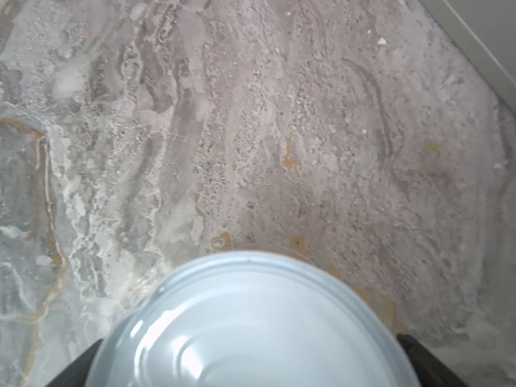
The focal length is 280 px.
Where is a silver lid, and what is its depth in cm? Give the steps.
Position in the image: (254, 352)
Edges: (98, 350), (403, 350)
Size in pixels = 403 - 98 = 305 px
Actual size ≈ 7.0 cm
Depth = focal length · actual size / size in pixels = 280 · 7.0 / 305 = 6.4 cm
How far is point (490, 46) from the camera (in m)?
0.11
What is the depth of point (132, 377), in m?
0.06
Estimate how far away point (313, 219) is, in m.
0.12
